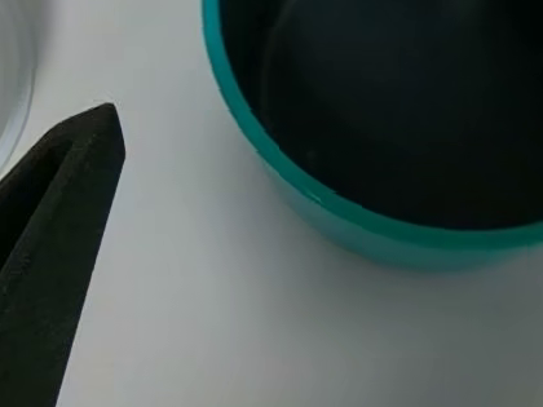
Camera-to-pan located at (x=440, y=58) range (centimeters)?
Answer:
24.7 centimeters
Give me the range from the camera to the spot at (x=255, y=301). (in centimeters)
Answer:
23.7 centimeters
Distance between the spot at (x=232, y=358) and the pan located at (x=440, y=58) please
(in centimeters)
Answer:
10.6 centimeters
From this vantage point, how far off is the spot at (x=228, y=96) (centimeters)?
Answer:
17.7 centimeters
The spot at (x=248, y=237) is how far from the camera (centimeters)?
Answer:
24.1 centimeters
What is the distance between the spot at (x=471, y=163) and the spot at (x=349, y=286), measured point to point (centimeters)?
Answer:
5.0 centimeters
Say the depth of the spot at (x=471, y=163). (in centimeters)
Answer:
24.0 centimeters
